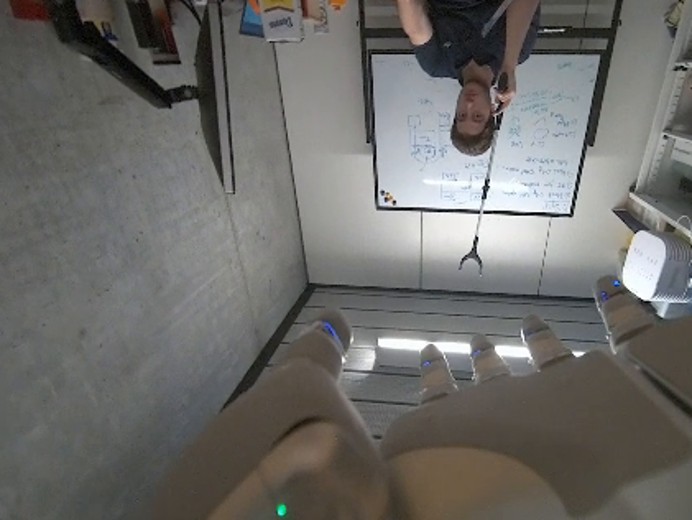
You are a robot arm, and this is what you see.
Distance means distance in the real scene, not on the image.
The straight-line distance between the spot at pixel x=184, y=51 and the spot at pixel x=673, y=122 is 2.30 metres.
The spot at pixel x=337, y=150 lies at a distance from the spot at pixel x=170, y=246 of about 1.25 metres.
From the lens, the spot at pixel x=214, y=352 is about 1.84 metres away.
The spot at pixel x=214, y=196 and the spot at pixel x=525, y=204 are 1.64 metres apart.
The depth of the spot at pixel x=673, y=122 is 1.67 metres.
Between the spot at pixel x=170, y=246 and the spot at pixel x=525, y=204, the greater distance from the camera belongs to the spot at pixel x=525, y=204.
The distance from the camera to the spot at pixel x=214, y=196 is 1.85 metres.
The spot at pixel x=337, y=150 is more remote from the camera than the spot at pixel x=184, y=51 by 0.95 metres.
